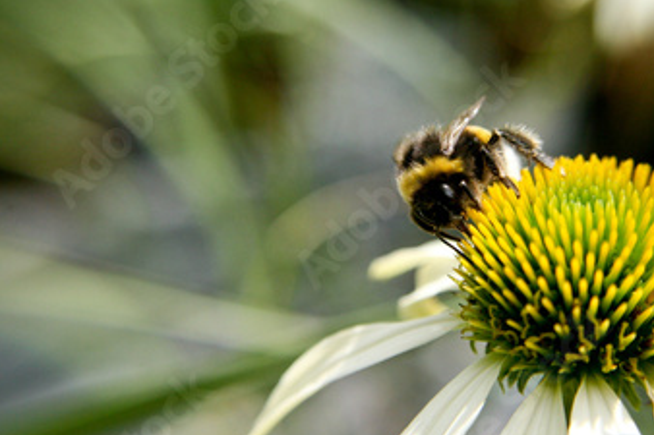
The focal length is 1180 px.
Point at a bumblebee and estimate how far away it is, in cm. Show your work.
Pixel: (459, 169)
Opposite edges: (403, 196), (533, 132)
Size in the image = sqrt((533 - 403)**2 + (196 - 132)**2) = 145 px
Actual size ~ 1.7 cm
Distance = focal length * actual size / size in the image = 1180 * 1.7 / 145 = 13.8 cm
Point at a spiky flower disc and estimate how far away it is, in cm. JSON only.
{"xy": [589, 271], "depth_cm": 12.5}
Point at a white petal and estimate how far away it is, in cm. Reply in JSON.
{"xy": [341, 364], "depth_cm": 12.9}
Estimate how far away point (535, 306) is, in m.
0.126
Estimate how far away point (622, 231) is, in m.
0.130
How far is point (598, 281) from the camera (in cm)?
12.4
